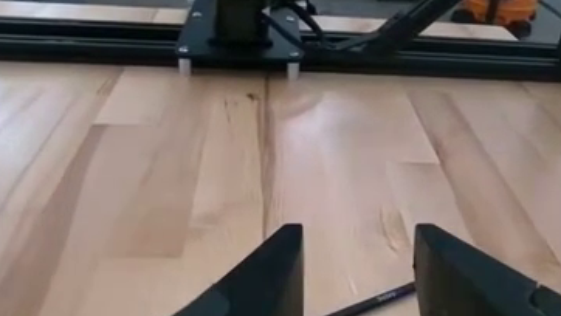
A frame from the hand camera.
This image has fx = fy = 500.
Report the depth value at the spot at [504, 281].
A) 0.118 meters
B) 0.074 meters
B) 0.074 meters
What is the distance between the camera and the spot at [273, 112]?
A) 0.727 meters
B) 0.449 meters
B) 0.449 meters
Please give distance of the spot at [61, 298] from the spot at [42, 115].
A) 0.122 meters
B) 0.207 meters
B) 0.207 meters
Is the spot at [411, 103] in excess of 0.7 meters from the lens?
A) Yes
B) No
B) No
